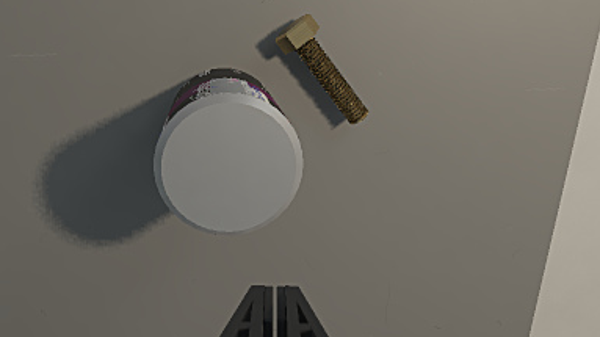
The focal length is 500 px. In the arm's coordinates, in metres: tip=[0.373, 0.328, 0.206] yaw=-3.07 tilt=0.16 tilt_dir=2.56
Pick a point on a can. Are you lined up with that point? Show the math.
Can: at (227, 154)
Where the gripper would land: (243, 155)
Offset right in the picture ≈ -0.007 m
Offset up in the picture ≈ 0.001 m
Picture right, in the arm's axes = (cos(yaw), sin(yaw)) = (cos(-3.07), sin(-3.07)) = (-0.997, -0.072)
Picture up, in the arm's axes = (-sin(yaw), cos(yaw)) = (0.072, -0.997)
Move = offset right · picture right + offset up · picture up = -0.007 · (-0.997, -0.072) + 0.001 · (0.072, -0.997) = (0.007, 0.000) m
Goal = tip + move = (0.373, 0.328) + (0.007, 0.000) = (0.380, 0.328) m
Length of the move = √(0.007² + 0.000²) = 0.007 m
Lined up (within 0.02 m)? 0.007 < 0.02, so yes
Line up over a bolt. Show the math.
Bolt: at (321, 66)
Where the gripper would land: (243, 155)
Offset right in the picture ≈ 0.058 m
Offset up in the picture ≈ 0.033 m
Picture right, in the arm's axes = (cos(yaw), sin(yaw)) = (cos(-3.07), sin(-3.07)) = (-0.997, -0.072)
Picture up, in the arm's axes = (-sin(yaw), cos(yaw)) = (0.072, -0.997)
Move = offset right · picture right + offset up · picture up = 0.058 · (-0.997, -0.072) + 0.033 · (0.072, -0.997) = (-0.055, -0.037) m
Goal = tip + move = (0.373, 0.328) + (-0.055, -0.037) = (0.318, 0.291) m
Length of the move = √((-0.055)² + (-0.037)²) = 0.066 m
Lined up to begin with (within 0.02 m)? 0.066 ≥ 0.02, so no
